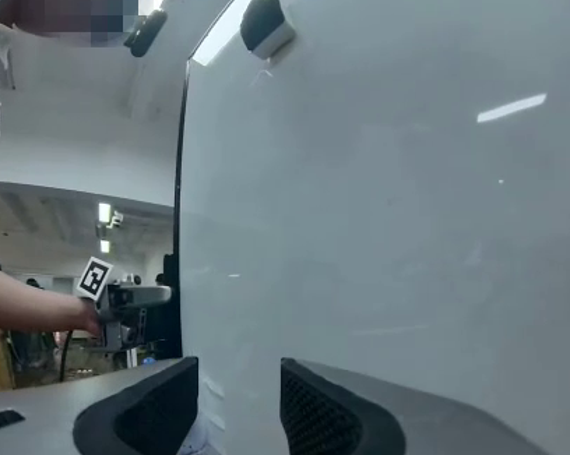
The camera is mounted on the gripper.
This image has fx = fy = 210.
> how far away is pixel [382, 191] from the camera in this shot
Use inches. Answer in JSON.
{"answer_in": 4.9}
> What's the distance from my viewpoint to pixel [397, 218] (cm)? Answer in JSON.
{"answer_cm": 11.7}
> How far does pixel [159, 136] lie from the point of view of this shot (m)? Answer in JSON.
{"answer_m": 2.166}
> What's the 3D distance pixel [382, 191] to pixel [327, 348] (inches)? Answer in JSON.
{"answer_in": 4.0}
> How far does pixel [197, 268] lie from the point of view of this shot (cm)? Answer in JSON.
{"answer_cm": 23.9}
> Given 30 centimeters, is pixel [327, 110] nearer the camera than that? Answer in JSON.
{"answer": true}
